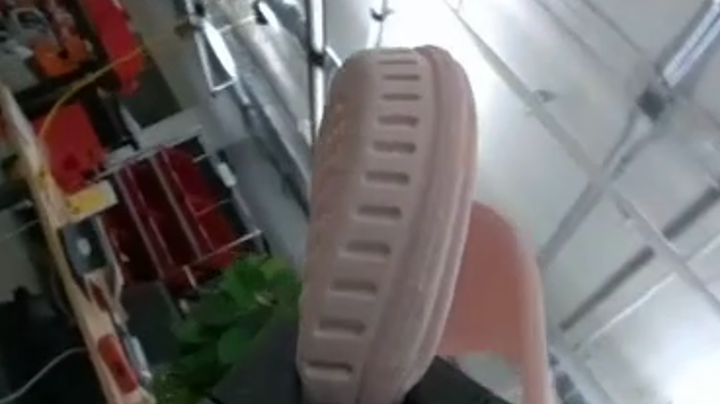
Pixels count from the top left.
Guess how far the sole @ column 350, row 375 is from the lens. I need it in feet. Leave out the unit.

0.3

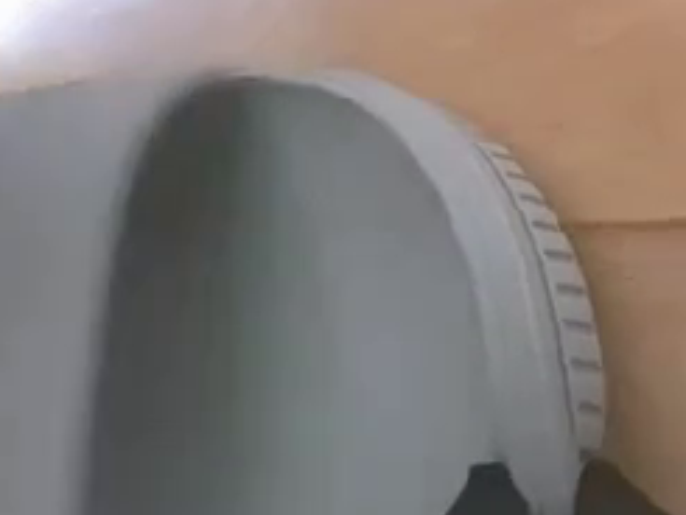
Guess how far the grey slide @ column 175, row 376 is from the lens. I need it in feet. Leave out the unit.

0.4

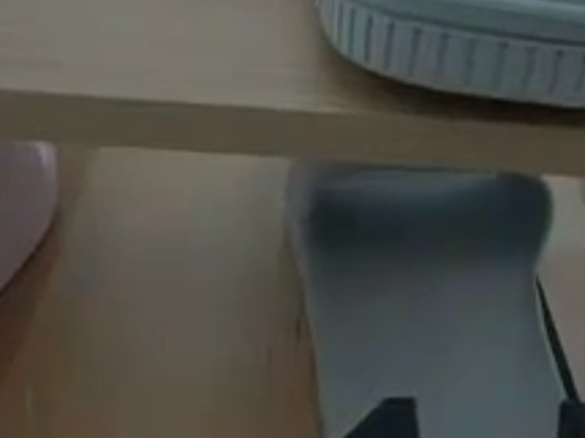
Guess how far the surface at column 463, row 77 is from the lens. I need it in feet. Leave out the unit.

0.6

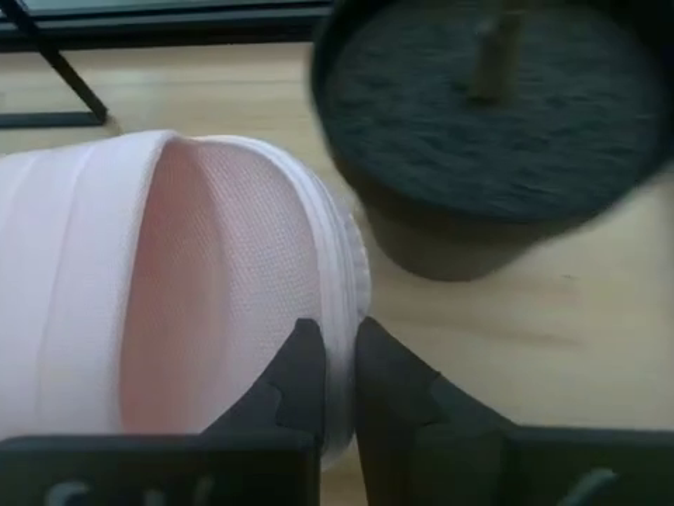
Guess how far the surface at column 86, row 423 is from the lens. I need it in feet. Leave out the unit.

0.3

